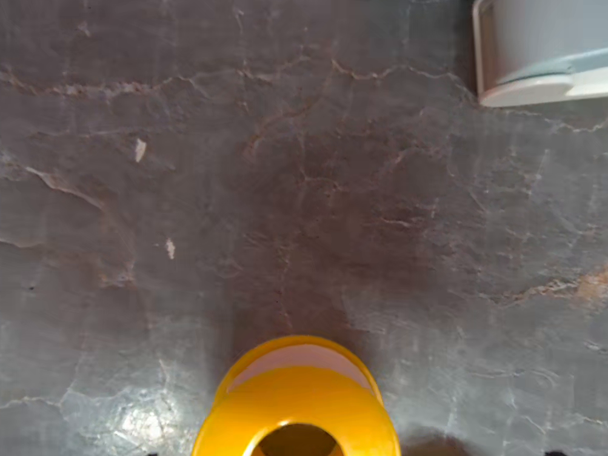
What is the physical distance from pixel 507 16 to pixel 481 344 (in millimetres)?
93

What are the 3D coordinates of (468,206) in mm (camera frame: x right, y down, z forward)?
(54, -7, 129)

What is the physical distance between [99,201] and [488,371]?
5.32 inches

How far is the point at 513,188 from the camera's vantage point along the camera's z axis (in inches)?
5.08

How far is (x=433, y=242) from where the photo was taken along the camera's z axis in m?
0.130

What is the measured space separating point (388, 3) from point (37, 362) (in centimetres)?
15.0

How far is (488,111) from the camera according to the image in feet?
0.420

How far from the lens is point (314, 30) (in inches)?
5.02

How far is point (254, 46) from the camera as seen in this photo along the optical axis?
128mm

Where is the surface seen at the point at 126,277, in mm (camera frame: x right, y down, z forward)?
(-54, 15, 132)

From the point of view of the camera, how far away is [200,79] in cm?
12.9

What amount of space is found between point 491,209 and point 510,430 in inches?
2.85

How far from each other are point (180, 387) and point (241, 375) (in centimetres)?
2.6

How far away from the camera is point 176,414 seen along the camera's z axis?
134 mm

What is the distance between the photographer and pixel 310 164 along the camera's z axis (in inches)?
5.10

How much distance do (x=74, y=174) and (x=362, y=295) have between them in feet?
0.308

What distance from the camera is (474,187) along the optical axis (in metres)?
0.129

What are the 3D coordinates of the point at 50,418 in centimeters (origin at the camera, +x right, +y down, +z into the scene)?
(-7.8, 5.6, 13.4)
